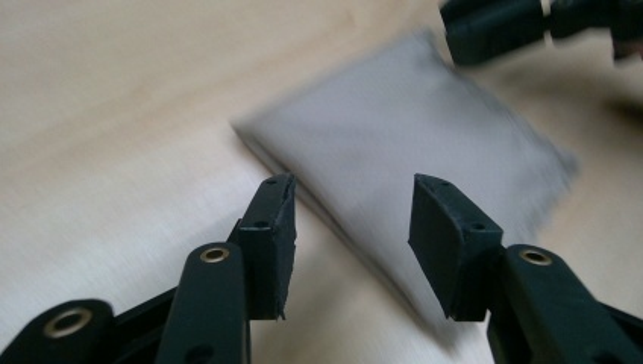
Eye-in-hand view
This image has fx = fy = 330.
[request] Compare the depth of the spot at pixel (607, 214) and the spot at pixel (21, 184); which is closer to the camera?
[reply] The spot at pixel (21, 184)
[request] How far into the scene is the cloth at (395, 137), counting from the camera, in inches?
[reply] 6.5 inches
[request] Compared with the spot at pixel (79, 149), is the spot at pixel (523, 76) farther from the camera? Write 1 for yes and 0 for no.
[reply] 1
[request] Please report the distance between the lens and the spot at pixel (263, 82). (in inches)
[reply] 6.6 inches
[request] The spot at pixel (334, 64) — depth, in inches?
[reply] 7.2 inches
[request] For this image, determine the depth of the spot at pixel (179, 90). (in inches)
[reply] 6.2 inches
